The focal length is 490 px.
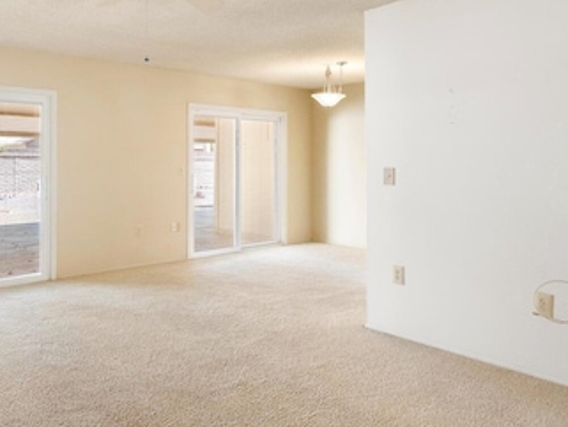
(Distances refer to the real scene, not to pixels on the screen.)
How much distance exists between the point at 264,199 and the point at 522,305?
4.76 m

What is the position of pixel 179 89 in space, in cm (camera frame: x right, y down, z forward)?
(-139, -163, 619)

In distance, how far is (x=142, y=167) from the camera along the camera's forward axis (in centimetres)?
586

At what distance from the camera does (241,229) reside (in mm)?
7263

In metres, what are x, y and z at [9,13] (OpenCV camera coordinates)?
(-2.17, -1.58, 3.48)

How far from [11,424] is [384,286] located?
8.82 ft

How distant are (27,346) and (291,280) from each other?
9.44 ft

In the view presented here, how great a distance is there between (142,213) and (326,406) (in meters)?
3.87

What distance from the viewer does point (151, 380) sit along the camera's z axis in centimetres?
290

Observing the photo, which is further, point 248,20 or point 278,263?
point 278,263

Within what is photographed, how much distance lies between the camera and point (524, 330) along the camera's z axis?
335 cm

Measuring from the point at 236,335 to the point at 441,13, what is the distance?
107 inches

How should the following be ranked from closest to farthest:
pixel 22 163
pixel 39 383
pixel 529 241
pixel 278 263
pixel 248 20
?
pixel 39 383, pixel 529 241, pixel 248 20, pixel 22 163, pixel 278 263

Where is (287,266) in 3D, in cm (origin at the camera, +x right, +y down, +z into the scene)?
(0, 63, 621)

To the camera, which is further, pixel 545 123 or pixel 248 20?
pixel 248 20

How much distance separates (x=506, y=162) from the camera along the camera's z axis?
3.34 metres

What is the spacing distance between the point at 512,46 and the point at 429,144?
790 millimetres

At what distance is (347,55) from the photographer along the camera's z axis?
5505 mm

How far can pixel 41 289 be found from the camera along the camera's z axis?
4.70m

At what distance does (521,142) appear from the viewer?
3.27 m

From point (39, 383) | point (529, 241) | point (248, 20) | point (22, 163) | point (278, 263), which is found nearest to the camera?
point (39, 383)

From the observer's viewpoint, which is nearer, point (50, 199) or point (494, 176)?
point (494, 176)

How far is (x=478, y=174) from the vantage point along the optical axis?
3.45 metres
